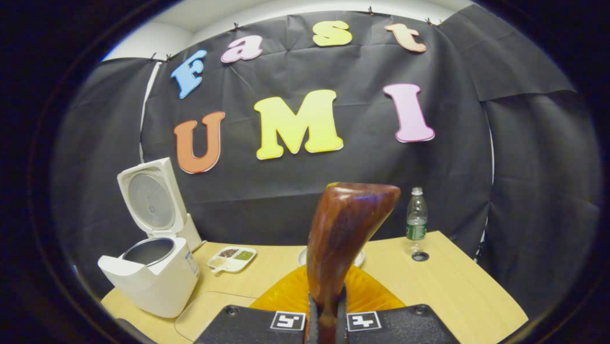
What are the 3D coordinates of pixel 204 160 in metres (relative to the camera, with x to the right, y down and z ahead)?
(-0.457, -0.071, 0.751)

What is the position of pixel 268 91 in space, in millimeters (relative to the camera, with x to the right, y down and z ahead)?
(-165, -398, 724)

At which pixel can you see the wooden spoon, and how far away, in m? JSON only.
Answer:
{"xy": [342, 238], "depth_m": 0.066}

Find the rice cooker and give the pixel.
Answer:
[154,266]

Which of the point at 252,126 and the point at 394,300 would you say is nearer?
the point at 394,300

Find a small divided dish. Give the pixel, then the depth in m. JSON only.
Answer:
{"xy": [231, 257], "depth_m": 0.549}

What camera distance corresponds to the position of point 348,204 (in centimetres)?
6.5

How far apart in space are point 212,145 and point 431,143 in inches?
36.44

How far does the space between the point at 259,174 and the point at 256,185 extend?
0.05 metres

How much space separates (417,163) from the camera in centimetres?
63.1

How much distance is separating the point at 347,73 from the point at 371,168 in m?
0.47

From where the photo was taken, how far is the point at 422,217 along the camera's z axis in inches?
16.09

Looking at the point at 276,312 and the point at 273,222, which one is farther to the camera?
the point at 273,222

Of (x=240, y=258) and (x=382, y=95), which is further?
(x=382, y=95)

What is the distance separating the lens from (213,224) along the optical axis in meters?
0.76

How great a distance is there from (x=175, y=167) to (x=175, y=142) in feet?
0.47

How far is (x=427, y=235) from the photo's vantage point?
1.660 feet

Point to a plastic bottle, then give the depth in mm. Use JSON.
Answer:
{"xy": [415, 220], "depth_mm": 416}

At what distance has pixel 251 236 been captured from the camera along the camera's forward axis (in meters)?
0.76

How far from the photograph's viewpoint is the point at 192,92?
738 millimetres

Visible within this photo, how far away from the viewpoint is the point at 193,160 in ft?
2.47
